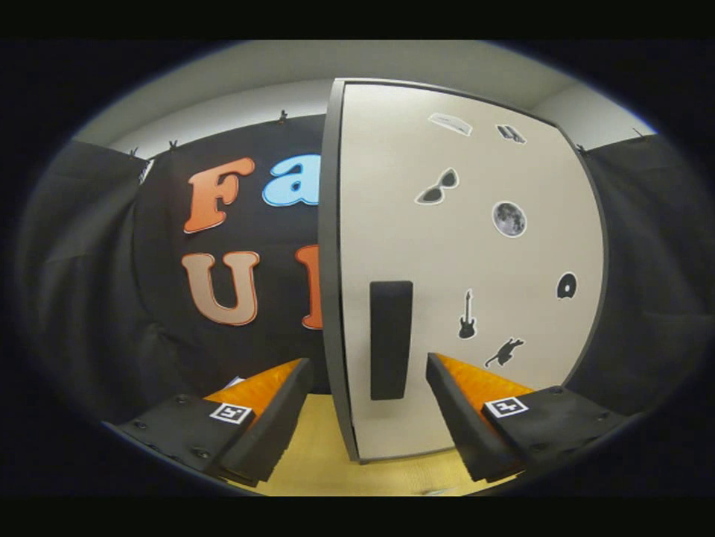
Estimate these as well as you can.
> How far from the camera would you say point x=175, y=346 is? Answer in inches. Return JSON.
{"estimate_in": 26.0}
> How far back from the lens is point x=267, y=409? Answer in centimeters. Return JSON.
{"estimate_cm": 8.1}
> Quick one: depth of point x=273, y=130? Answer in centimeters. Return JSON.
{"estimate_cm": 71.7}
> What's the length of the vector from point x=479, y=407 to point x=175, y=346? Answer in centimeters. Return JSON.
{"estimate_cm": 95.5}
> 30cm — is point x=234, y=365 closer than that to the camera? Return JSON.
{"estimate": false}
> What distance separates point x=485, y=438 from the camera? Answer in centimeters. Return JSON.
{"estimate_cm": 5.3}
